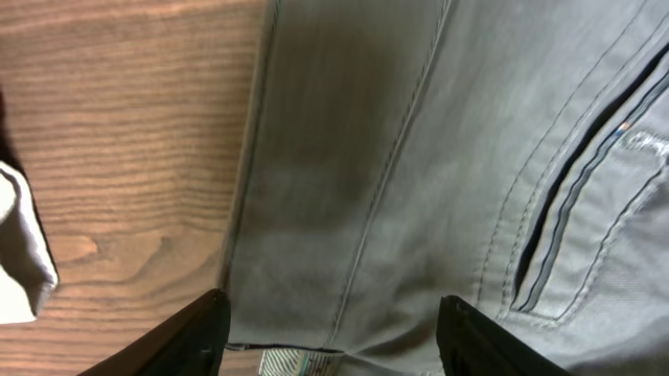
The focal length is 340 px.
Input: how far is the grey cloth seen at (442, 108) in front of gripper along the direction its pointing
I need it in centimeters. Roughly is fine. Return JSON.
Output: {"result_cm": 5}
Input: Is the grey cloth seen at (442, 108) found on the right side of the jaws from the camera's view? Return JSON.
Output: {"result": true}
